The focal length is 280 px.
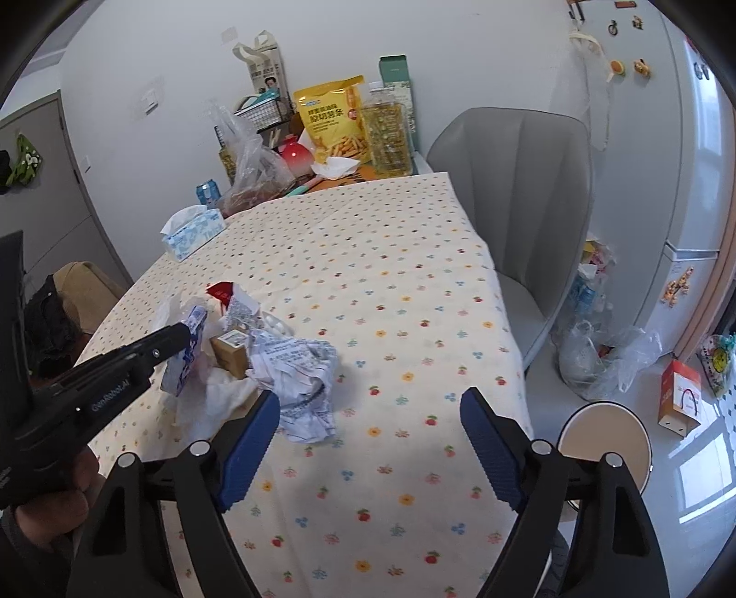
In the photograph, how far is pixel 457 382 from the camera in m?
0.184

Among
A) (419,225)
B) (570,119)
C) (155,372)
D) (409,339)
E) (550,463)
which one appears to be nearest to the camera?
(550,463)

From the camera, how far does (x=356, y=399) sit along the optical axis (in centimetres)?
19.1

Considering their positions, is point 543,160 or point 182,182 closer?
point 543,160

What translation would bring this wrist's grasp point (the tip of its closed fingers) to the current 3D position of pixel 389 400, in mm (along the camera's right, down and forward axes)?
(13, 21, 56)

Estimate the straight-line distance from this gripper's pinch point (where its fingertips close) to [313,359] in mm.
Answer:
55

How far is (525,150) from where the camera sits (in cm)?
53.0

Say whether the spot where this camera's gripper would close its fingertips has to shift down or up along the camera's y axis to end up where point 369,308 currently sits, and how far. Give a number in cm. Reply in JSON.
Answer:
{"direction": "up", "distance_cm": 4.3}

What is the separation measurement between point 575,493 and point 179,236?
649 mm

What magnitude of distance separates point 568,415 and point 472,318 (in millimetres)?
890

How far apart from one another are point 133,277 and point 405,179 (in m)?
1.844

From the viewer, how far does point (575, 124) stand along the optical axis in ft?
1.281

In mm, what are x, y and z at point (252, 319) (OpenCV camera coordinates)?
(-105, 4, 243)

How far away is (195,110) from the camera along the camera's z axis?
760 mm

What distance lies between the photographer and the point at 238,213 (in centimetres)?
60.1

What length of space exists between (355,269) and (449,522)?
0.855 ft

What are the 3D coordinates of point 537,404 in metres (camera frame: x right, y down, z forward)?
(0.598, 0.312, 0.834)

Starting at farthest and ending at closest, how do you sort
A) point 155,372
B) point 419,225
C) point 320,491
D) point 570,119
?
point 570,119 > point 419,225 > point 155,372 > point 320,491

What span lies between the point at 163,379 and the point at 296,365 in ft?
0.384

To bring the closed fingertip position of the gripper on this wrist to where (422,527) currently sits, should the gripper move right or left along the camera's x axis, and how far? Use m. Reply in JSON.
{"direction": "right", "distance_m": 0.028}

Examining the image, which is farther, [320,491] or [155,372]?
[155,372]

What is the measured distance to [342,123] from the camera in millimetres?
667

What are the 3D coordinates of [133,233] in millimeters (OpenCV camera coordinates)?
(-1367, -476, 1173)

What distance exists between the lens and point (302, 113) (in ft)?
2.110

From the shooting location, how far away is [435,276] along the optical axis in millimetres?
276

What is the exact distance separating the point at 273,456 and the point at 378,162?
578 mm

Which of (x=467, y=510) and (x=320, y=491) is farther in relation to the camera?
(x=320, y=491)
